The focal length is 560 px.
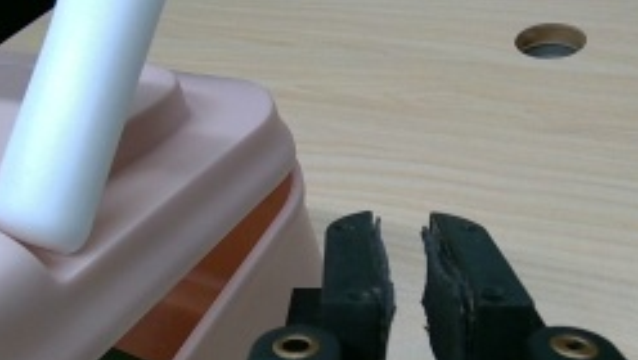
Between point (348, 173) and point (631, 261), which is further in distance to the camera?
point (348, 173)

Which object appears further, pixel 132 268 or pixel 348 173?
pixel 348 173

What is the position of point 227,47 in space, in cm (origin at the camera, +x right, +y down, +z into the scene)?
(-7.9, -11.5, 50.6)

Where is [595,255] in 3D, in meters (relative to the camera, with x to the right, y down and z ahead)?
(0.137, 0.038, 0.267)

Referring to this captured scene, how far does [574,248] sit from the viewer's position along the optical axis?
0.273m

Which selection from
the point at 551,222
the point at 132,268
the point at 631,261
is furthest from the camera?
the point at 551,222

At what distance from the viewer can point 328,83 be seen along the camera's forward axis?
0.430 metres

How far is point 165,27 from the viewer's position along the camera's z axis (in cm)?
56.9

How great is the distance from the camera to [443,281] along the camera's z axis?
3.31 inches

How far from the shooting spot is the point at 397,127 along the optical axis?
0.373 meters

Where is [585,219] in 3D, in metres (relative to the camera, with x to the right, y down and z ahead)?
(0.140, 0.021, 0.284)

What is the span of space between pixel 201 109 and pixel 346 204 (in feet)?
0.597

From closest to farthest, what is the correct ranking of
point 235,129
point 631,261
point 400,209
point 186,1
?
point 235,129, point 631,261, point 400,209, point 186,1

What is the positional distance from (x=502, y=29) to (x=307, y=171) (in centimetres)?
20.1

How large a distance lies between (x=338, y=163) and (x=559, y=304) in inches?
6.39

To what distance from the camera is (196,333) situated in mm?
127

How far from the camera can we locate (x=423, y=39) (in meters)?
0.447

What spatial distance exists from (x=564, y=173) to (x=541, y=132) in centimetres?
3.9

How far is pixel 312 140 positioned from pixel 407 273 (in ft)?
0.437

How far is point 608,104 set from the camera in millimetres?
345

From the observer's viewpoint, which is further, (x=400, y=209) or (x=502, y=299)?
(x=400, y=209)

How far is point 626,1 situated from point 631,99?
12.7 centimetres

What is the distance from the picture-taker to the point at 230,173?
0.476 feet
